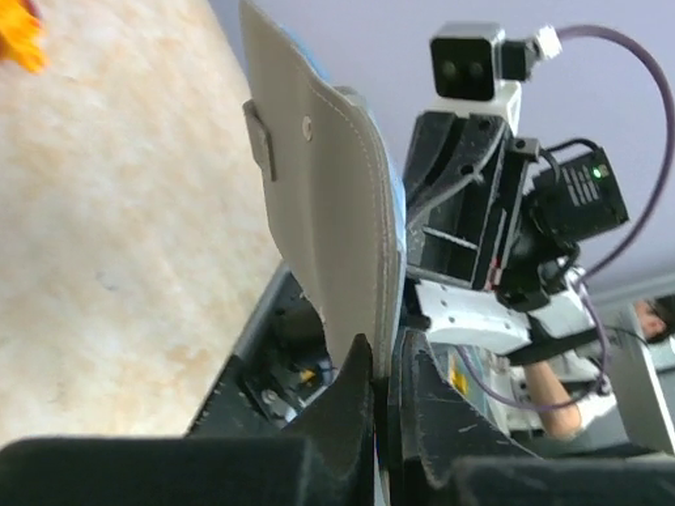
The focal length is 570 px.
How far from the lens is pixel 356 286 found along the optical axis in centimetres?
14.9

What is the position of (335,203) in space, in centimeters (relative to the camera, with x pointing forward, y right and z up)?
(15.6, 0.0, 1.4)

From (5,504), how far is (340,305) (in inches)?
5.29

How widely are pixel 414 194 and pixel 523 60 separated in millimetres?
116

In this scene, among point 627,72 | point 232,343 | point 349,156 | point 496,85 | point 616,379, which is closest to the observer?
point 349,156

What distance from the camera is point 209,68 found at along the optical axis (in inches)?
25.34

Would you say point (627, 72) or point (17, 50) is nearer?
point (17, 50)

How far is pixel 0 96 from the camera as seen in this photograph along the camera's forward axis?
36.7 cm

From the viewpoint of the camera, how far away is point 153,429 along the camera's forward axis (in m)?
0.39

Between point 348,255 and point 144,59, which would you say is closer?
point 348,255

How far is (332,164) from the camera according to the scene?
153 millimetres

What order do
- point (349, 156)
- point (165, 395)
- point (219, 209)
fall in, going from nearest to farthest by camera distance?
point (349, 156)
point (165, 395)
point (219, 209)

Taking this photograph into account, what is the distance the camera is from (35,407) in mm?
321

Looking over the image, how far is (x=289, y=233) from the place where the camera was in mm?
200

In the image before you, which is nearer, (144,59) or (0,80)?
(0,80)

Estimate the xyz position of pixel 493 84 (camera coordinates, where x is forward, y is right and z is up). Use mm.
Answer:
(334, 94, 101)

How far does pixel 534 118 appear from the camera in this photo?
0.74 m

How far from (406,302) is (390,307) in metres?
0.41

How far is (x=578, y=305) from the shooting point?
568 mm

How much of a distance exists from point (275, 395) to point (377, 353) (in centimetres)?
42.9

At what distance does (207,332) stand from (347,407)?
0.41 meters

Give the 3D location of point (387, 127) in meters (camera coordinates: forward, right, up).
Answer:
(0.788, 0.072, 0.174)

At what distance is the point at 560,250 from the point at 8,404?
369mm
